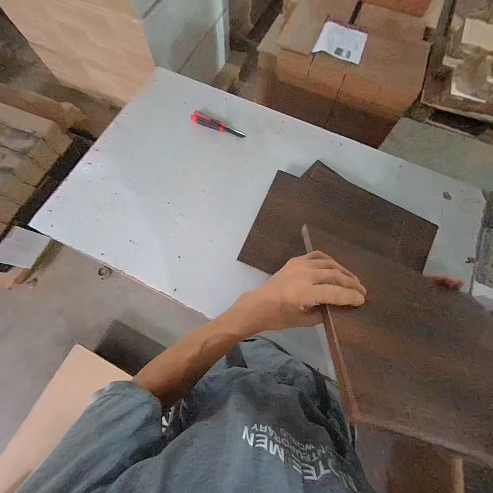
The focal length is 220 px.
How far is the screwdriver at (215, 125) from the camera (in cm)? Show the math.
Edge pixels: (191, 114), (242, 138)
True size across the line of sight: about 19.0 cm
Size in pixels = sqrt((242 - 191)^2 + (138 - 114)^2) = 56 px
Distance = focal length * true size / size in pixels = 220 * 19.0 / 56 = 74.6 cm
